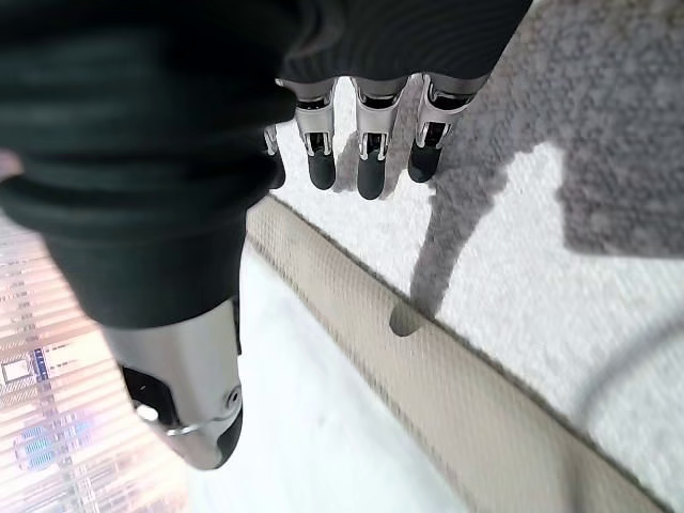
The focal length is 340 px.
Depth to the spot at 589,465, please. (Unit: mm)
Roughly 132 mm.
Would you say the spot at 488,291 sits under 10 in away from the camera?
Yes.
